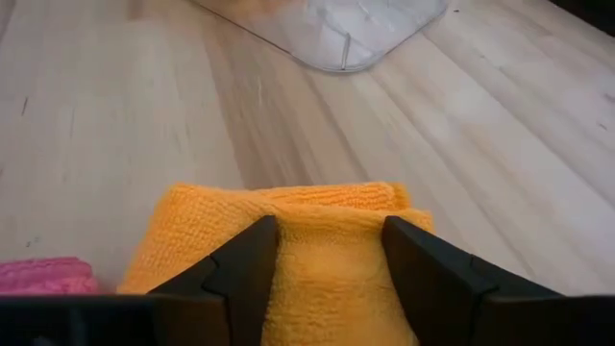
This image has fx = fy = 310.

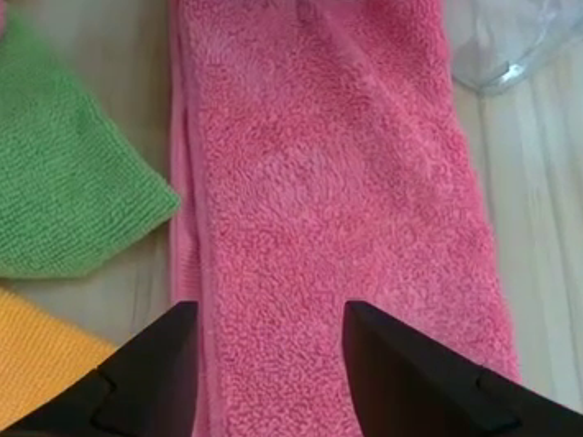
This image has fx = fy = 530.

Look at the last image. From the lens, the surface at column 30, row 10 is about 22.2 cm away.
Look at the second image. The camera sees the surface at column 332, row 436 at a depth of 19.2 cm.
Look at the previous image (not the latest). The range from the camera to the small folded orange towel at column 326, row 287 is 9.6 cm.
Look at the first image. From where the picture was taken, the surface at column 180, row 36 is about 17.6 cm away.
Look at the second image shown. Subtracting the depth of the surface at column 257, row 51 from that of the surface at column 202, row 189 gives -3.5 cm.
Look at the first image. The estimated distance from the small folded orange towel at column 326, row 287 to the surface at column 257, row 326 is 2.5 cm.
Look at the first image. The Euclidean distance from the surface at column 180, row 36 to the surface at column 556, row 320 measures 19.6 cm.
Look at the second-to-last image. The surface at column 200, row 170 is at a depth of 12.4 cm.
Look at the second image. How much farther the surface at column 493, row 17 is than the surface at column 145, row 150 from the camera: 10.8 cm.
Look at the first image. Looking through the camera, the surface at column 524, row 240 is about 11.2 cm away.
